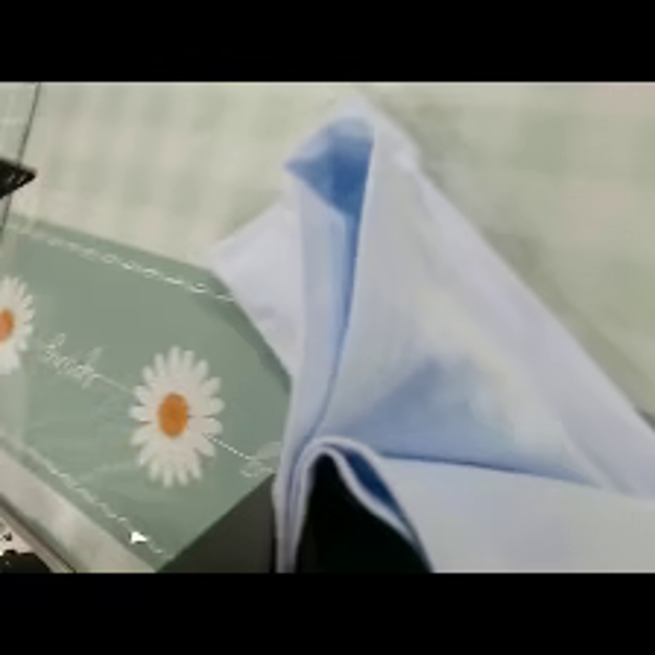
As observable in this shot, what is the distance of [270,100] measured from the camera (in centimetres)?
56.0

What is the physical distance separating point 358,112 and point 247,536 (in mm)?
426

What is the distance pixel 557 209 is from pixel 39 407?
0.57 meters

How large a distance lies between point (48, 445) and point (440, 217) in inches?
19.27

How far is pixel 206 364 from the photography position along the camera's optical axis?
58.3cm

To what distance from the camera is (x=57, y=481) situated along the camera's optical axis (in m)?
0.70

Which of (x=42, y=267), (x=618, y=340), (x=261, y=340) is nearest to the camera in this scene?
(x=618, y=340)

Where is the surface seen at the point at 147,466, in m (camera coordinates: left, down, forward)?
(0.126, 0.095, 0.618)

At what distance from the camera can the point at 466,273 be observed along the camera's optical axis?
421 millimetres

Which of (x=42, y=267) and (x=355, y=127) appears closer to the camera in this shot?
(x=355, y=127)

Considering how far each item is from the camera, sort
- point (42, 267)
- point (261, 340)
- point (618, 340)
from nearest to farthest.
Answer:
1. point (618, 340)
2. point (261, 340)
3. point (42, 267)

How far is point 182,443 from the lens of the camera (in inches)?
23.27

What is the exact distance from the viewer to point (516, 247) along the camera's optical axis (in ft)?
1.37

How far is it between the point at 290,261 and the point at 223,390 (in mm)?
125

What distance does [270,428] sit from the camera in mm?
529

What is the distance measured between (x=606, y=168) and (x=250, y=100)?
0.31 metres

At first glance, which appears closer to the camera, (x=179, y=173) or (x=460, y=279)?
(x=460, y=279)

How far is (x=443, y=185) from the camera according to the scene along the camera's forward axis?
0.45 metres

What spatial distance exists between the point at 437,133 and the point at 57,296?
0.47m

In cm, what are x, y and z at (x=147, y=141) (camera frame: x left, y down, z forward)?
(13.8, -22.5, 67.7)

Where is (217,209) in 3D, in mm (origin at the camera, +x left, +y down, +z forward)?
(59, -138, 596)

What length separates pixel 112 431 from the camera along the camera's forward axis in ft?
2.15

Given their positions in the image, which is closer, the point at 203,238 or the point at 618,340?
the point at 618,340
